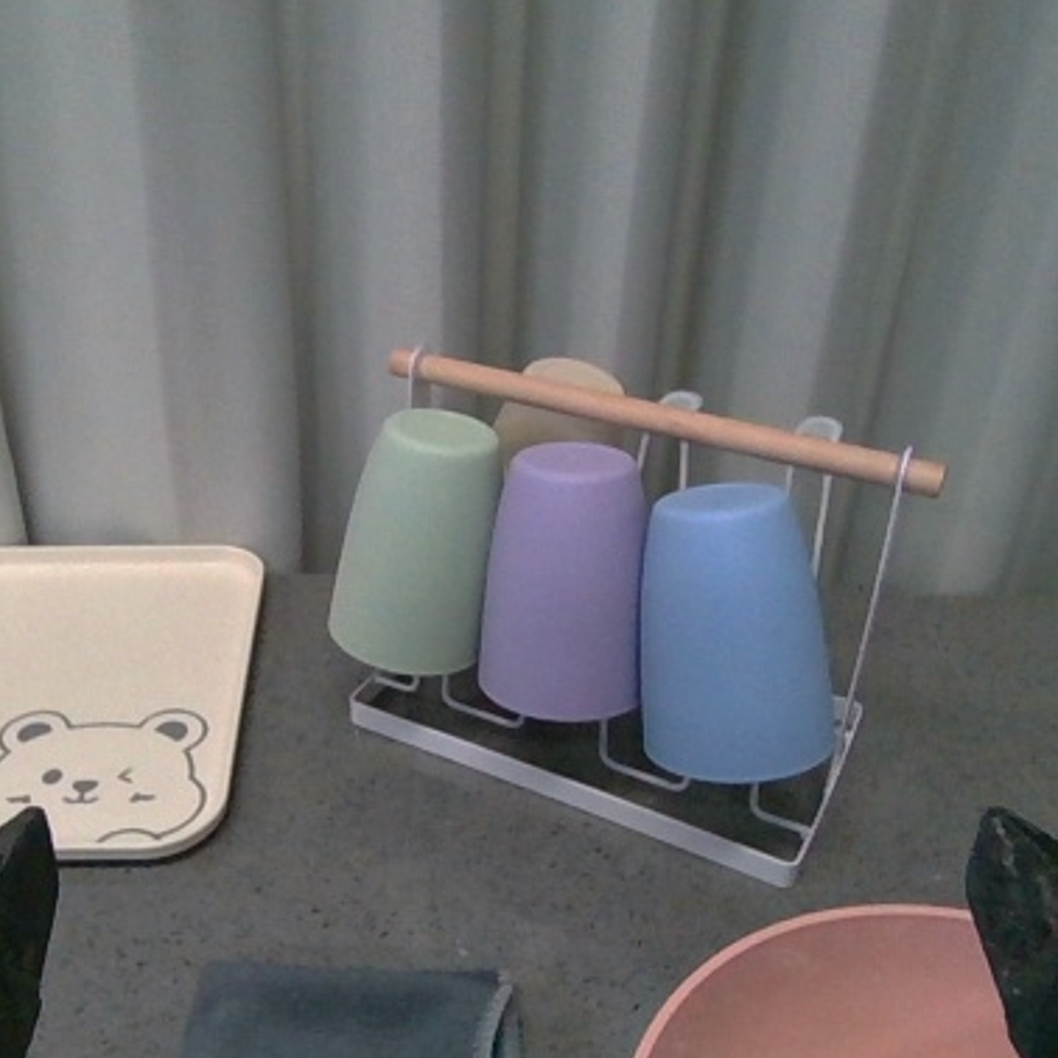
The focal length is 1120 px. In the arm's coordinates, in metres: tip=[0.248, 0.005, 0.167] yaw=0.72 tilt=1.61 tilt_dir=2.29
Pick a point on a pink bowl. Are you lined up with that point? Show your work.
Pink bowl: at (762, 1051)
Going straight down, the gripper lands: below the image
Offset right in the image ≈ 0.098 m
Offset up in the image ≈ 0.156 m
Image right, in the arm's axes = (cos(yaw), sin(yaw)) = (cos(0.72), sin(0.72)) = (0.752, 0.659)
Image up, in the arm's axes = (-sin(yaw), cos(yaw)) = (-0.659, 0.752)
Move = offset right × image right + offset up × image up = 0.098 × (0.752, 0.659) + 0.156 × (-0.659, 0.752) = (-0.029, 0.182) m
New position = tip + move = (0.248, 0.005) + (-0.029, 0.182) = (0.219, 0.187) m
Distance to move = √((-0.029)² + 0.182²) = 0.184 m
Lined up (within 0.02 m)? 0.184 ≥ 0.02, so no
